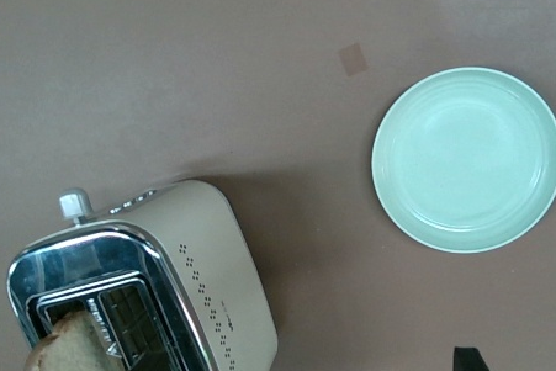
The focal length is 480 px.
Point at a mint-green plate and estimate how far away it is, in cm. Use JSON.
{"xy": [469, 152], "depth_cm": 51.5}
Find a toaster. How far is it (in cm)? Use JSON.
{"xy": [159, 265], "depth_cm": 38.4}
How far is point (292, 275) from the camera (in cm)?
57.2
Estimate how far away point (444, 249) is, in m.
0.529
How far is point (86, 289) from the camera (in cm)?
39.2
